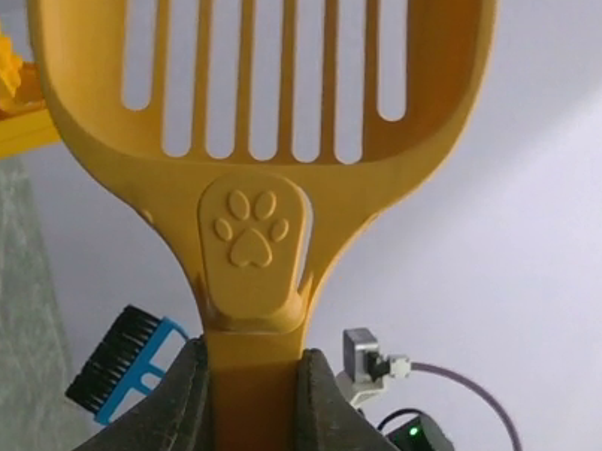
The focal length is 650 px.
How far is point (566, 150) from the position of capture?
0.933 meters

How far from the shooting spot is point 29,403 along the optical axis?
75.2cm

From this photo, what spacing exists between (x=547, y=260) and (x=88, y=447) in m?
0.952

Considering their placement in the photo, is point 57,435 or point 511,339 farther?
point 511,339

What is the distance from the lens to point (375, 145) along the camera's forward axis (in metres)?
0.154

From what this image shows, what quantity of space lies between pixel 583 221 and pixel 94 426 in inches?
30.92

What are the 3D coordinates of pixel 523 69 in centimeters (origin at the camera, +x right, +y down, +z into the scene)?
(30.8, -21.5, 91.8)

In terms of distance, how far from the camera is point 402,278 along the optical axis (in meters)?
0.944

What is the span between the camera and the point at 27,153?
2.958 feet

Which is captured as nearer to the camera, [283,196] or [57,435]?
[283,196]

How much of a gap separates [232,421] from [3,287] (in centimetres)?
73.8

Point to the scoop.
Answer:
[263,97]

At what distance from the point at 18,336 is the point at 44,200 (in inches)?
8.99

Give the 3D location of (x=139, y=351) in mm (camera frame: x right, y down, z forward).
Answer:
(-134, 105, 525)

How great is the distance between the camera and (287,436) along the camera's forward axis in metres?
0.090

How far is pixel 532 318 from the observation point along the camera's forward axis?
95.9cm

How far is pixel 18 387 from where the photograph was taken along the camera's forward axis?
738mm

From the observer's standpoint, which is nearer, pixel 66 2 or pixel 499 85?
pixel 66 2
